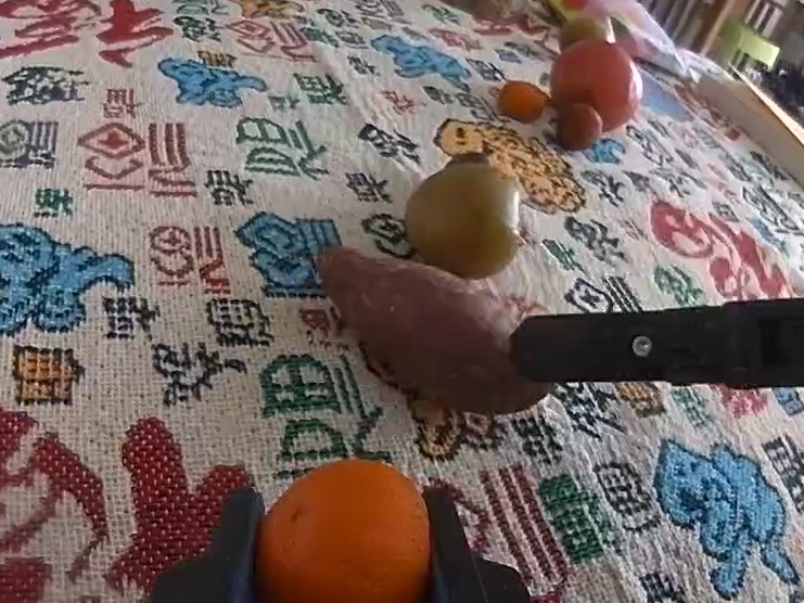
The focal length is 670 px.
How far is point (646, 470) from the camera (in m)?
0.231
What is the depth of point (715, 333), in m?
0.141
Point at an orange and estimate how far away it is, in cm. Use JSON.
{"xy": [344, 547], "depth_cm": 9.7}
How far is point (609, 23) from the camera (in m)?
0.574
